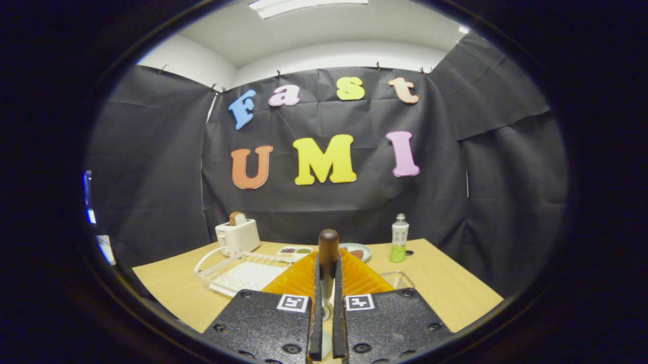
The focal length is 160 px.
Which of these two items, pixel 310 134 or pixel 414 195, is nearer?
pixel 414 195

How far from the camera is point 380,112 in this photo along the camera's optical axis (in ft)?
2.918

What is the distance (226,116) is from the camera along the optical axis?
972 millimetres

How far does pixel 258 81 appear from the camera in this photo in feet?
3.176

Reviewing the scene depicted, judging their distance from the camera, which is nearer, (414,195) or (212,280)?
(212,280)

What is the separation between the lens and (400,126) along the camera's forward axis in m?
0.870

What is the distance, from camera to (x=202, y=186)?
3.044ft

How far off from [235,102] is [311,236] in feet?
4.175

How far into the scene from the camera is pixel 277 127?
942 millimetres

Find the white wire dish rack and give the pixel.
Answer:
(238, 270)

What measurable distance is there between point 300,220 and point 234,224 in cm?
38.3

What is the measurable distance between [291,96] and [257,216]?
94.6 centimetres

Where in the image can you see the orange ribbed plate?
(354, 278)

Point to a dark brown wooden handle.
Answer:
(328,258)

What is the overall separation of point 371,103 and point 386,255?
0.998 meters

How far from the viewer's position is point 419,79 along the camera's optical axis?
845mm

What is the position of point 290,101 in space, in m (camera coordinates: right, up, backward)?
(-0.254, 0.654, -0.940)

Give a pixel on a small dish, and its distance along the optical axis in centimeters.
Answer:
(357, 252), 64.8 centimeters

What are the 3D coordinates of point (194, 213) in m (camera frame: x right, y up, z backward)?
(-0.942, -0.216, -0.833)

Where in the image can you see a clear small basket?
(397,278)

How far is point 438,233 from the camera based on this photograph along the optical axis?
0.798 metres

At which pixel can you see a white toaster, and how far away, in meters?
(237,236), 0.574 meters
